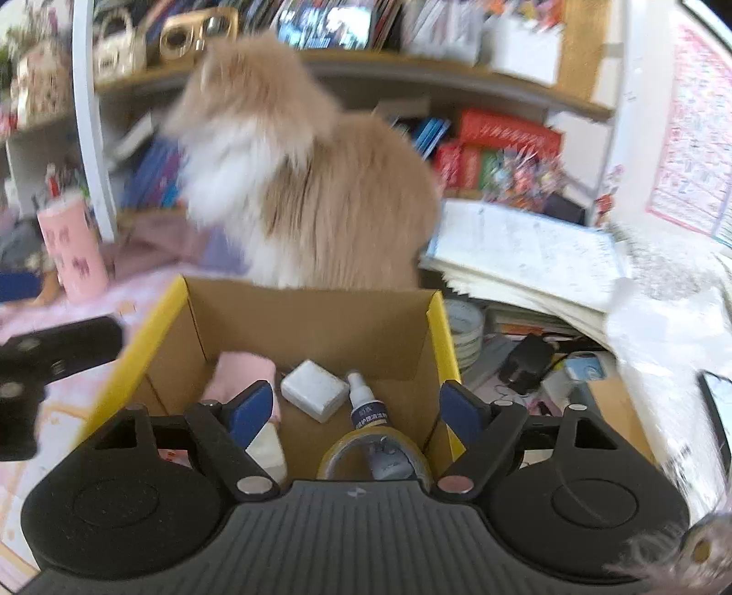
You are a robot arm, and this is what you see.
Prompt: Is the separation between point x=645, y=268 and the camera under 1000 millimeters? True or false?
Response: True

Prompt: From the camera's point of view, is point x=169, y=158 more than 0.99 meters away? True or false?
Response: False

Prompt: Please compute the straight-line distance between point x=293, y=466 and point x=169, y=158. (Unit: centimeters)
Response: Around 59.7 centimeters.

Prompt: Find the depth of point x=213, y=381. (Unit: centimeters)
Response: 32.0 centimeters.

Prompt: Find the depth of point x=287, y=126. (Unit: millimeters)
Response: Roughly 293 millimeters.

